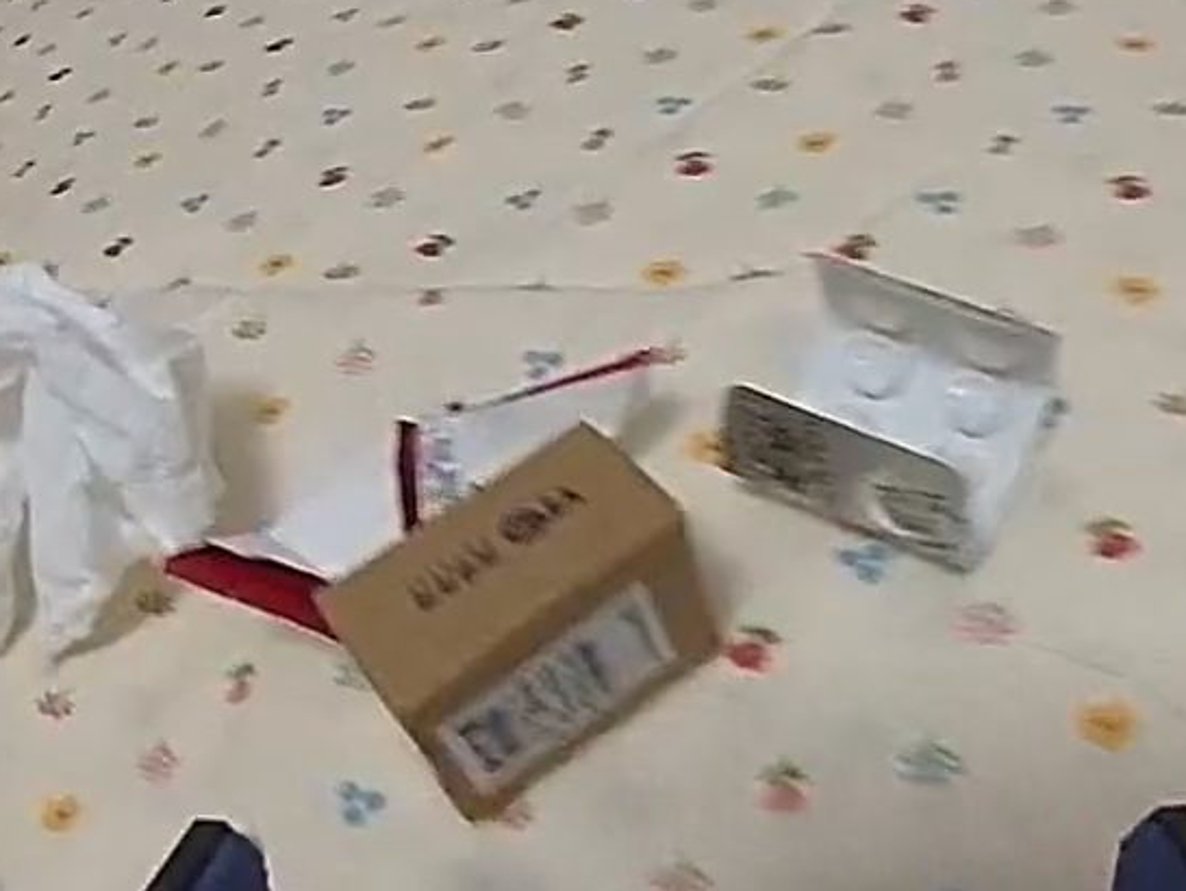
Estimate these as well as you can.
**Question:** Grasp planning: width of the small brown cardboard box located at (546, 594)? (in cm) Tell me briefly.
**Answer:** About 4.5cm, judging by the image.

**Question:** please estimate depth for the small brown cardboard box located at (546, 594)
(in cm) Tell me briefly.
**Answer:** Looks like 16.9cm.

